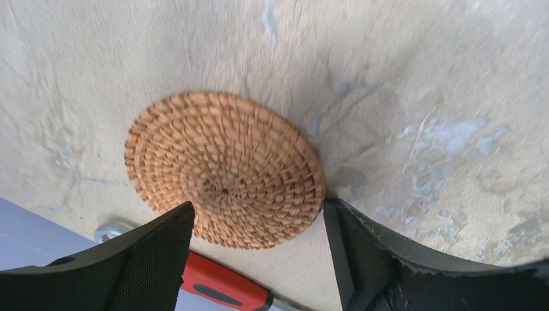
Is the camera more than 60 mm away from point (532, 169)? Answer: Yep.
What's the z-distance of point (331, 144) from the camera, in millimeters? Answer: 127 mm.
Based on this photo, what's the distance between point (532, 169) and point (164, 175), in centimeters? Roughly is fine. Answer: 17 cm.
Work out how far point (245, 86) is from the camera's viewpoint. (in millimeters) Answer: 116 mm.
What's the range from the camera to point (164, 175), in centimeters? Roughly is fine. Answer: 15 cm.
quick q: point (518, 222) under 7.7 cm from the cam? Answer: Nope.
